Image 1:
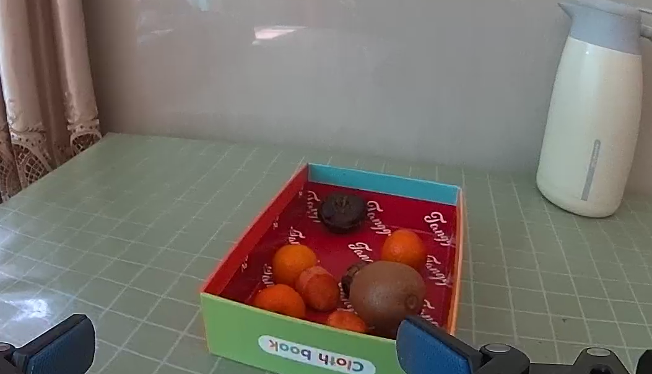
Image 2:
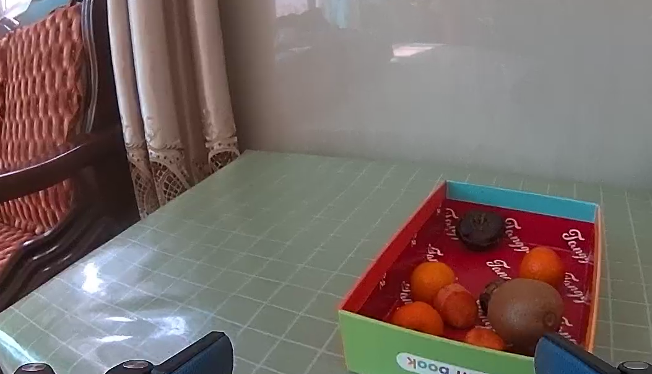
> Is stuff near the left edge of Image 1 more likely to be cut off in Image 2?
No
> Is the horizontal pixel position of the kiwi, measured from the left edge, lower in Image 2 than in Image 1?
No
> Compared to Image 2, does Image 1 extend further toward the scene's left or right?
Right
